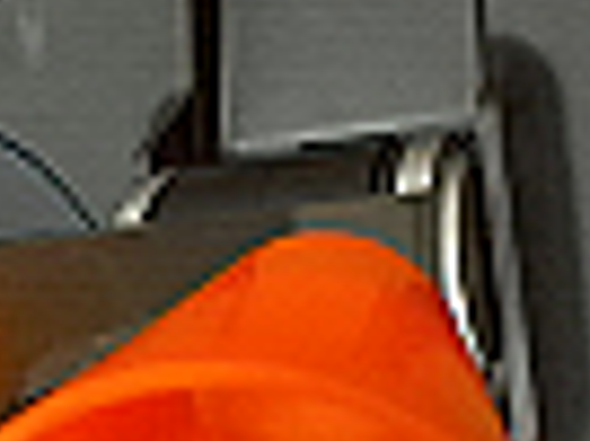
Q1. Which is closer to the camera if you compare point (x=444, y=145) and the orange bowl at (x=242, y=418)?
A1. the orange bowl at (x=242, y=418)

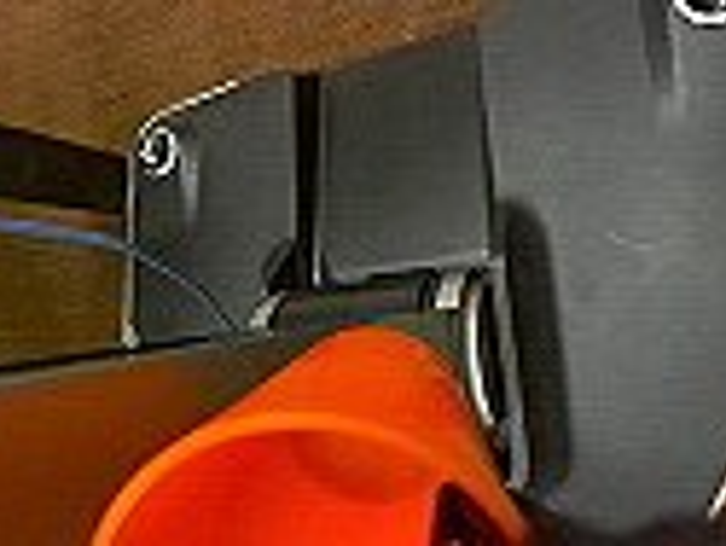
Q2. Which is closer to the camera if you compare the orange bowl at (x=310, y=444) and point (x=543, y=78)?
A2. the orange bowl at (x=310, y=444)

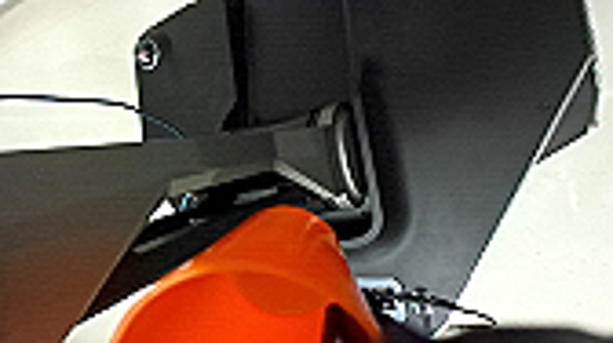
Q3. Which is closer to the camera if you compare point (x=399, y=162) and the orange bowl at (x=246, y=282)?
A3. the orange bowl at (x=246, y=282)

